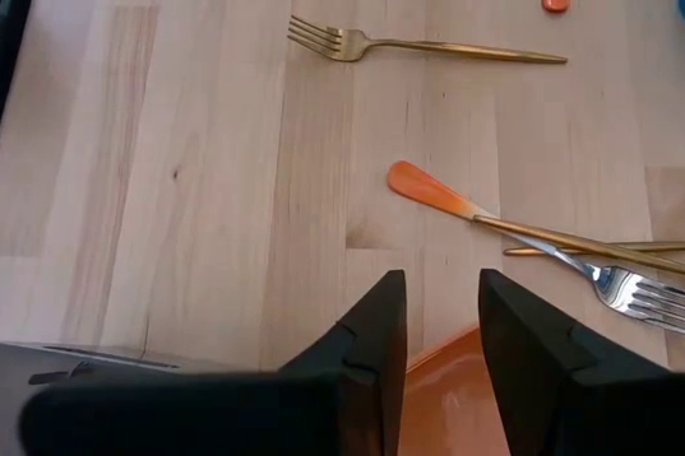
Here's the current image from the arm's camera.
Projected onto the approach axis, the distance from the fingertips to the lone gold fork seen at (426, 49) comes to 213 mm.
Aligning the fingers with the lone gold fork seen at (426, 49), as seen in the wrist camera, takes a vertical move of 71 mm up.
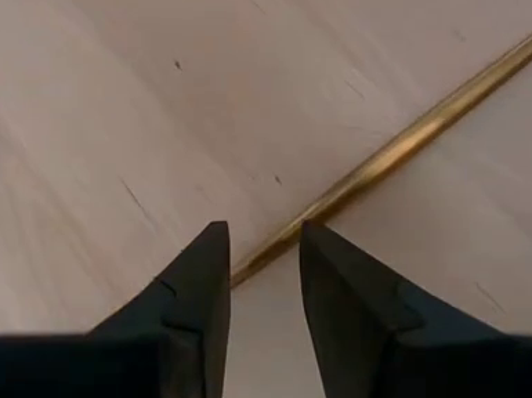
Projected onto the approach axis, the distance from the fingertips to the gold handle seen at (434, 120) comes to 21 mm.
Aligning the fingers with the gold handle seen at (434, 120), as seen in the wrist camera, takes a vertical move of 26 mm up.
